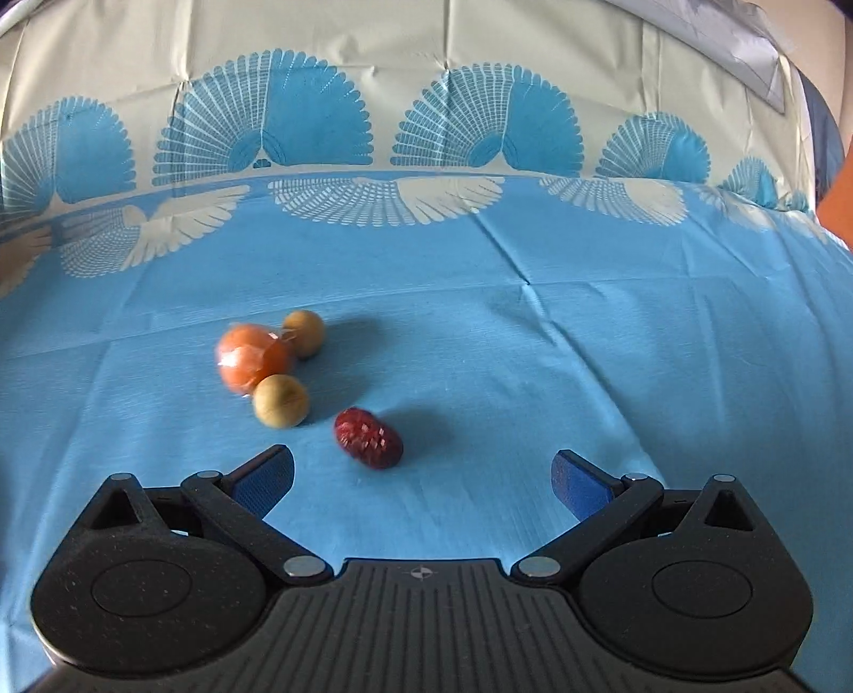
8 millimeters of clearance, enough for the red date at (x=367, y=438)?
Nope
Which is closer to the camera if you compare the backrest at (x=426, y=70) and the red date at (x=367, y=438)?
The red date
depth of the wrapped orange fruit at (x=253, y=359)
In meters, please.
0.181 meters
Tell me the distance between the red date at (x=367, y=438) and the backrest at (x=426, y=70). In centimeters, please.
44.1 centimeters
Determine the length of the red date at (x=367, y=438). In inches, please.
1.3 inches
